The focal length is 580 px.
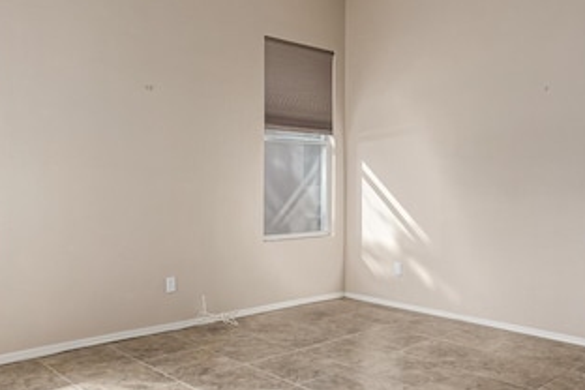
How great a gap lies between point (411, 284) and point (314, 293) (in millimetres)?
969

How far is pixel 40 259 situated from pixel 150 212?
894 mm

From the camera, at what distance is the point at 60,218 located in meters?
3.95

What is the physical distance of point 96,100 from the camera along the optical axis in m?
4.11

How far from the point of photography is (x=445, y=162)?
202 inches

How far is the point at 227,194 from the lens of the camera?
4.98 meters

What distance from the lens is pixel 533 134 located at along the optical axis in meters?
4.60

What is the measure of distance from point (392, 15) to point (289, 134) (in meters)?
1.51

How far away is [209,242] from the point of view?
4.84 meters

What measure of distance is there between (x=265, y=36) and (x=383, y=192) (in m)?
1.87

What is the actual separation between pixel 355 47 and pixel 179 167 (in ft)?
7.83

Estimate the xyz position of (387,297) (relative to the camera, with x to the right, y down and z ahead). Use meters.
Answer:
(0.91, 0.99, 5.65)

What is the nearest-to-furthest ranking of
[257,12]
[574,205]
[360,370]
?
[360,370], [574,205], [257,12]

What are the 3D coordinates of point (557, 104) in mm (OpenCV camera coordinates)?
(2037, -704, 4453)

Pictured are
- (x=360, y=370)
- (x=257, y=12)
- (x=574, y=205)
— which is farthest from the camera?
(x=257, y=12)

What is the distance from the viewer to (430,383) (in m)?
3.50

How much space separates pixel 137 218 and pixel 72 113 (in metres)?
0.92

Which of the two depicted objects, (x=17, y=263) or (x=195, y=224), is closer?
(x=17, y=263)

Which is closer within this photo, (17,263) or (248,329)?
(17,263)

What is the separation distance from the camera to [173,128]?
458cm

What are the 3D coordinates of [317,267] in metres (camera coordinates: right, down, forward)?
(0.25, 0.72, 5.78)

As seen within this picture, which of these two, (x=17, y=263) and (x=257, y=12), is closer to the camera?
(x=17, y=263)

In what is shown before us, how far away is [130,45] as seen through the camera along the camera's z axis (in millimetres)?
4292
